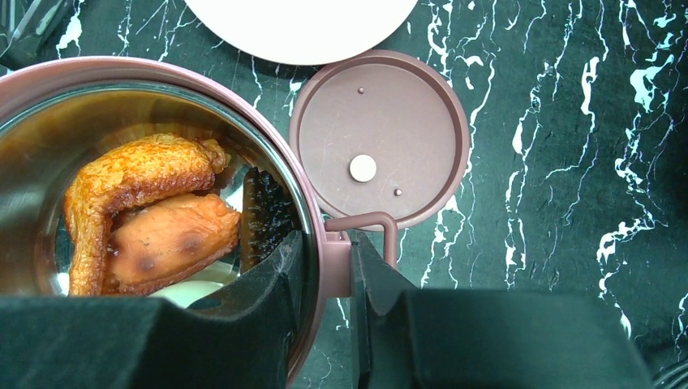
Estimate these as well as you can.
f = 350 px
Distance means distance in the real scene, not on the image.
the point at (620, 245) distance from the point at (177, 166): 361 millimetres.
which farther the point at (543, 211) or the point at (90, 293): The point at (543, 211).
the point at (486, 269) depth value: 299 millimetres.
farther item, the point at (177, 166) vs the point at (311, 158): The point at (311, 158).
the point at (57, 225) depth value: 163 millimetres.
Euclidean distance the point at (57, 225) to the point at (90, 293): 40 millimetres.
